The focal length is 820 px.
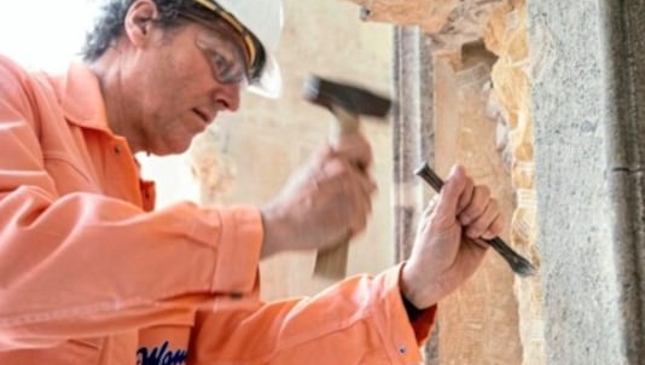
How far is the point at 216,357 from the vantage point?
1713mm

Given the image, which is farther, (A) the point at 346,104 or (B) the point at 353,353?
(B) the point at 353,353

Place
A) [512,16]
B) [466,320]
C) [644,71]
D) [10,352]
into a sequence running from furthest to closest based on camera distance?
[466,320], [512,16], [10,352], [644,71]

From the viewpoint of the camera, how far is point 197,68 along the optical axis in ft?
4.80

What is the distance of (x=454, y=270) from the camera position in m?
1.48

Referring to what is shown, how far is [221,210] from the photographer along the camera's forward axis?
111cm

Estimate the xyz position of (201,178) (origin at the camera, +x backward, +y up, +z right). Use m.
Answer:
(-3.13, 0.02, -0.46)

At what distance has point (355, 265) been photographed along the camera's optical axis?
336cm

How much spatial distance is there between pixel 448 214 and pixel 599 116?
45 cm

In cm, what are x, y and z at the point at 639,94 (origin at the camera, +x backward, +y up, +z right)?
(-99, 11, 39)

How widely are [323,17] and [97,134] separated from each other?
2.11 meters

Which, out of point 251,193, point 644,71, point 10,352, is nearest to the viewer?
point 644,71

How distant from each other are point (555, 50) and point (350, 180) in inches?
13.2

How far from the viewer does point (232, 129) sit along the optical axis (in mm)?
3203

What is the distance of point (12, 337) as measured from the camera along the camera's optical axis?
41.2 inches

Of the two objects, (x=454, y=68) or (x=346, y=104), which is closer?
(x=346, y=104)

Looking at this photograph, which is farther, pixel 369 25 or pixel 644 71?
pixel 369 25

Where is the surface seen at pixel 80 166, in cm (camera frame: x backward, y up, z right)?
(-134, 3, -39)

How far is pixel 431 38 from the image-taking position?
5.81 feet

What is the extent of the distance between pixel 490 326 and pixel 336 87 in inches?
29.8

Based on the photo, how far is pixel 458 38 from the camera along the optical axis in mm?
1738

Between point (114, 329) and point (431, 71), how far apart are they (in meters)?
1.07

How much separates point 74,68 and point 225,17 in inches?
11.2
